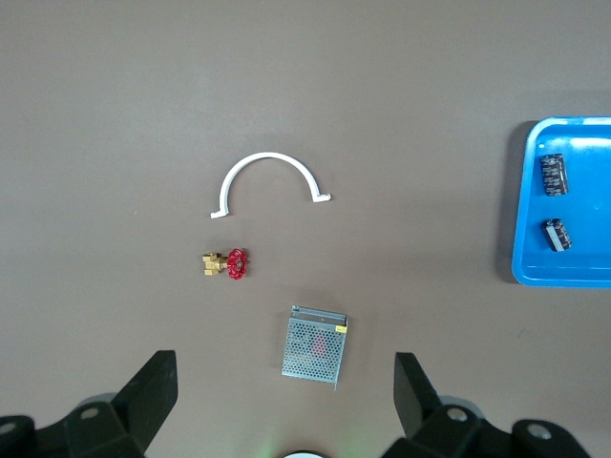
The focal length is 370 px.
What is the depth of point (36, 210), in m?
0.65
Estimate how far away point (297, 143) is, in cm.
60.2
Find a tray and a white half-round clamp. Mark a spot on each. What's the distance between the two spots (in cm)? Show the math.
Tray: at (582, 138), depth: about 57.0 cm
White half-round clamp: at (317, 197), depth: about 59.4 cm
Offset across the image: about 42.2 cm
Depth offset = 59.4 - 57.0 = 2.4 cm
Total distance = sqrt(offset across the image^2 + depth offset^2) = sqrt(42.2^2 + 2.4^2) = 42.3 cm
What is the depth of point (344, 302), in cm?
65.1
